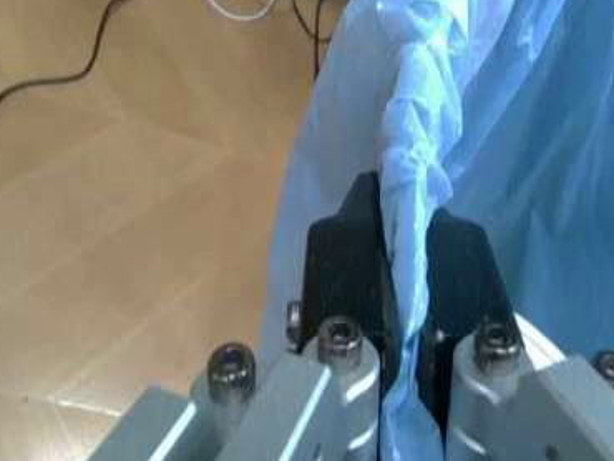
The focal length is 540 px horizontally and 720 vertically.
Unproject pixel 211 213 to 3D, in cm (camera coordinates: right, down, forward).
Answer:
(-16.7, -2.4, 96.9)

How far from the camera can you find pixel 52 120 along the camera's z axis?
0.96 meters

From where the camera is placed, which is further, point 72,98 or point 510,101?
point 72,98

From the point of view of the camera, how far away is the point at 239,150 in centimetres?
102.8

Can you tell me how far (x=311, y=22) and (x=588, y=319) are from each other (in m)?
1.04

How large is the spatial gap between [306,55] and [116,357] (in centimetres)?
60.0

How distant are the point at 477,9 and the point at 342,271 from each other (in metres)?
0.07

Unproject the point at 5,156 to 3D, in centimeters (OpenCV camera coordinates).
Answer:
(-49.3, -9.2, 91.2)

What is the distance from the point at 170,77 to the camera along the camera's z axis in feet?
3.43

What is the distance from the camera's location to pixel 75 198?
3.010ft

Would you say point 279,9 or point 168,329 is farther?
point 279,9

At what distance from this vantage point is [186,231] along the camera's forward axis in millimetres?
946

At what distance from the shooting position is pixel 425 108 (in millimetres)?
109

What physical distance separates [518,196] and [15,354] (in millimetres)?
806

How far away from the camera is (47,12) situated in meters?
1.03

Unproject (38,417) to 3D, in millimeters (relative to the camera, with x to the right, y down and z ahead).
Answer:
(-378, 198, 793)

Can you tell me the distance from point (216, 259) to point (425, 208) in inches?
33.71

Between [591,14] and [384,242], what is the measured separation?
0.10m

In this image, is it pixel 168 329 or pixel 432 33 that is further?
pixel 168 329

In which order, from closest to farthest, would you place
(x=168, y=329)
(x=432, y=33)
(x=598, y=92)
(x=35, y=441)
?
(x=432, y=33), (x=598, y=92), (x=35, y=441), (x=168, y=329)

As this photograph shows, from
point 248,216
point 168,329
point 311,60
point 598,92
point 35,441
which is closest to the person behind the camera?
point 598,92

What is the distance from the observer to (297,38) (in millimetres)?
1161

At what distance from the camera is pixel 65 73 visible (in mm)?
993
